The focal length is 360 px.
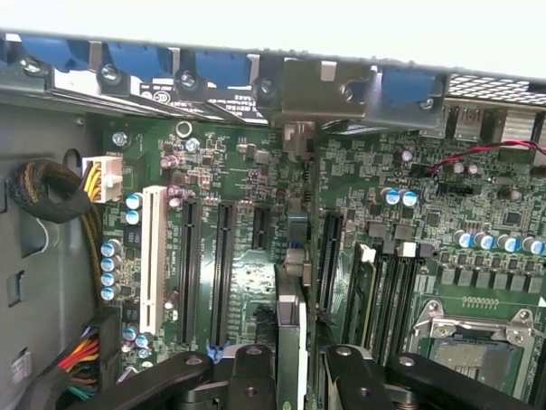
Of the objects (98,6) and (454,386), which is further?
(454,386)

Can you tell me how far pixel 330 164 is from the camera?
0.666 ft

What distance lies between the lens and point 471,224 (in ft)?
0.675

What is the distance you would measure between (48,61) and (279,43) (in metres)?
0.064

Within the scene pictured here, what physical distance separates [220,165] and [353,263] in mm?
97

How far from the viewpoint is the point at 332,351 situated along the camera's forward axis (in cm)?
10.4

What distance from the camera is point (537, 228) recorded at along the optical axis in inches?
8.08

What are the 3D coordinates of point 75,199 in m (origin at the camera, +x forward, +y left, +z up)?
(0.164, 0.091, 0.003)

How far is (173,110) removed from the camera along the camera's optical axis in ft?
0.488

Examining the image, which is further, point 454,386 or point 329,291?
point 329,291

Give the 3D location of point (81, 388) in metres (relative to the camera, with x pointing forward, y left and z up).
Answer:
(0.191, 0.104, -0.100)

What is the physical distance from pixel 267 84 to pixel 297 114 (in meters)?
0.011

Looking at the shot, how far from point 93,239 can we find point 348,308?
0.157 meters

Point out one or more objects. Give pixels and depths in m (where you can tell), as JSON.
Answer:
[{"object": "gpu", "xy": [290, 338]}, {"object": "motherboard", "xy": [248, 261], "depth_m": 0.212}]

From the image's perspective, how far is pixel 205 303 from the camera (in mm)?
217

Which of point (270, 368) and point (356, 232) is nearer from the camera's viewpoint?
point (270, 368)

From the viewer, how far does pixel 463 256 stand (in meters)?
0.208

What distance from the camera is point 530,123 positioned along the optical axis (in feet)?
0.554
